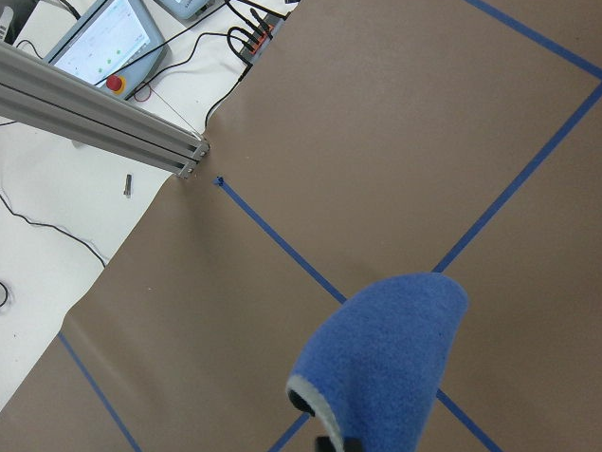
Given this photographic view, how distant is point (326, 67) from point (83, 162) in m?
0.60

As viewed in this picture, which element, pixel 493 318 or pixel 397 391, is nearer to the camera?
pixel 397 391

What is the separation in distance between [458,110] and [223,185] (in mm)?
346

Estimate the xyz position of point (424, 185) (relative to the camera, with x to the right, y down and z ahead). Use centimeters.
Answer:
(15.5, -5.1, 55.0)

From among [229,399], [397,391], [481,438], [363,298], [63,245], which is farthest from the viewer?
[63,245]

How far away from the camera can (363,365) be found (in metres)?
0.20

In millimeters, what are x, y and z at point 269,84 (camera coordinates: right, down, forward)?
(-47, -210, 652)

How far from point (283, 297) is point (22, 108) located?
37.6cm

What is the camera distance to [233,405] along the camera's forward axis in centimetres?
62.3

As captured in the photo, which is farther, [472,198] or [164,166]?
[164,166]

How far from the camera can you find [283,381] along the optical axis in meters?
0.60

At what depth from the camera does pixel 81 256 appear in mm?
912

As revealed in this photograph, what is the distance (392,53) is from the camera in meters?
0.58

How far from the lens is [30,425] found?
2.533 ft

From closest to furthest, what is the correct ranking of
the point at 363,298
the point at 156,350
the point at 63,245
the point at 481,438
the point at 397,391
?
the point at 397,391 → the point at 363,298 → the point at 481,438 → the point at 156,350 → the point at 63,245

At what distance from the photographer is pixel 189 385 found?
655 mm

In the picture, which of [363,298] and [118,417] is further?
[118,417]

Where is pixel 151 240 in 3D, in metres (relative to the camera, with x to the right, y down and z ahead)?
(-0.242, 0.024, 0.710)

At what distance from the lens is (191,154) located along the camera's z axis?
25.79 inches

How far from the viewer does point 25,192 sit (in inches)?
39.41

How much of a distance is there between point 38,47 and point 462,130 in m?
1.00

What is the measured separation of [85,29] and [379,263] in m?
0.81

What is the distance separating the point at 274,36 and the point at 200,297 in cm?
40.7
